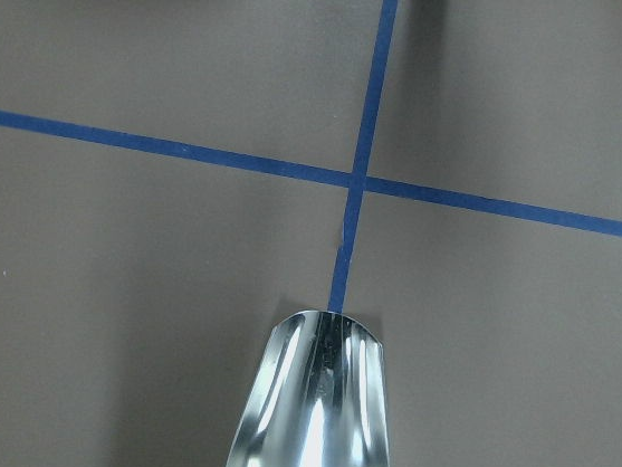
### Need depth of pixel (40, 161) from the camera.
It's 349 millimetres away.

### 500 millimetres: is pixel (158, 334) farther than that from the camera?
No

### Can you tell how far pixel (248, 2) is from the camera?
The camera is 354 millimetres from pixel (248, 2).

### How far apart are pixel (248, 2) and pixel (158, 334) in real space, point to point?
roughly 231 millimetres

### How far is pixel (391, 137) away from pixel (40, 161)?
roughly 235 millimetres

### camera to pixel (391, 137) distance pls
It's roughly 348 millimetres from the lens.

### Depth reading at pixel (577, 410)?
337 millimetres from the camera.

